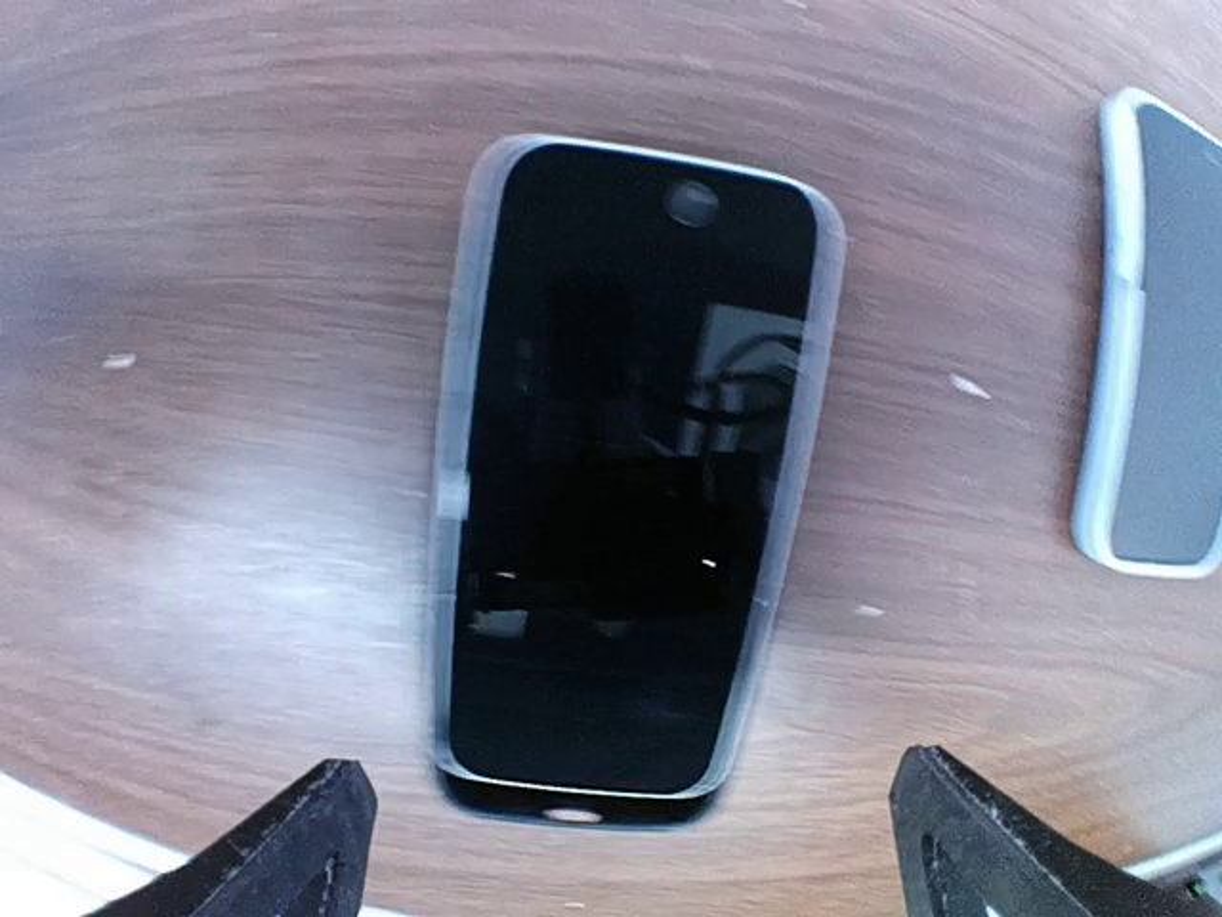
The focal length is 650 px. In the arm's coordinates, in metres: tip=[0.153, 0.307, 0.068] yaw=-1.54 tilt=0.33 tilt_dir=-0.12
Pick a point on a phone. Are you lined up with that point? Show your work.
Phone: at (642, 310)
Where the gripper would land: (618, 671)
Offset right in the image ~ 0.006 m
Offset up in the image ~ 0.081 m
Image right, in the arm's axes = (cos(yaw), sin(yaw)) = (cos(-1.54), sin(-1.54)) = (0.031, -1.000)
Image up, in the arm's axes = (-sin(yaw), cos(yaw)) = (1.000, 0.031)
Move = offset right * image right + offset up * image up = 0.006 * (0.031, -1.000) + 0.081 * (1.000, 0.031) = (0.081, -0.003) m
New position = tip + move = (0.153, 0.307) + (0.081, -0.003) = (0.234, 0.304) m
Length of the move = sqrt(0.081**2 + (-0.003)**2) = 0.081 m
Lined up (within 0.02 m)? 0.081 >= 0.02, so no
